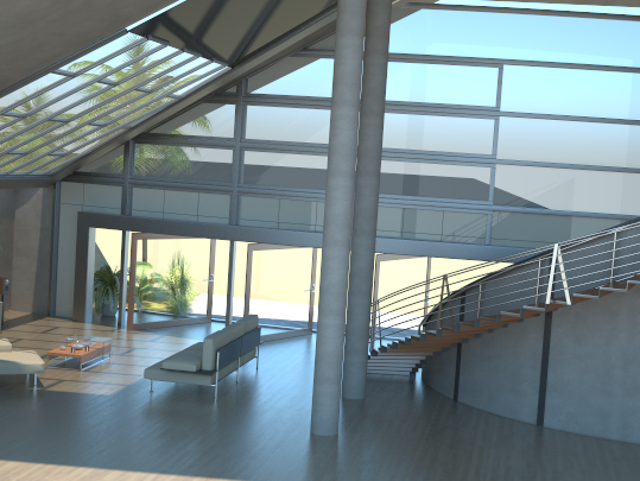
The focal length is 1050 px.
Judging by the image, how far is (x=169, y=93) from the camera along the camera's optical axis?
18.9 metres

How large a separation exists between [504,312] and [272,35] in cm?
672

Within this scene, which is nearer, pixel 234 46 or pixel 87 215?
pixel 234 46

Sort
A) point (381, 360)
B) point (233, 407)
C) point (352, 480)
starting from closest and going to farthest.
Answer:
point (352, 480) → point (233, 407) → point (381, 360)

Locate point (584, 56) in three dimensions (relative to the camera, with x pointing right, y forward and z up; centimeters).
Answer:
(494, 1951, 344)

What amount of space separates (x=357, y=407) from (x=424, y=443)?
6.56ft

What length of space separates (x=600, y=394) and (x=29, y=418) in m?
7.86

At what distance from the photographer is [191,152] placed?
2109cm

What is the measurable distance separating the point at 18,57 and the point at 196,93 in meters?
6.29

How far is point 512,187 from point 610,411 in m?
6.10

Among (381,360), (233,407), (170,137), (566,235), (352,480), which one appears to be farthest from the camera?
(170,137)

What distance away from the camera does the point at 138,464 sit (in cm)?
1232

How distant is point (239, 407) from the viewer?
50.4 ft

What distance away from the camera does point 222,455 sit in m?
12.9

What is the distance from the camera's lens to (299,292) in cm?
2175

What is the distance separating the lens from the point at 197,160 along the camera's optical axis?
21051mm

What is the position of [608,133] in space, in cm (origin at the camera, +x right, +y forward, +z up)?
(541, 1956, 200)

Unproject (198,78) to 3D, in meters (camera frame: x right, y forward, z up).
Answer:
(-2.15, 18.82, 2.87)

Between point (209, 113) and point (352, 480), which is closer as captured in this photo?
point (352, 480)

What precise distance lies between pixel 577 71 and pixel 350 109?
24.1 feet

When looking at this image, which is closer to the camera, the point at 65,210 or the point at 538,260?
the point at 538,260

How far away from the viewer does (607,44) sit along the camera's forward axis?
19.5 meters

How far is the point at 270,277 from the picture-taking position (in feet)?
68.5
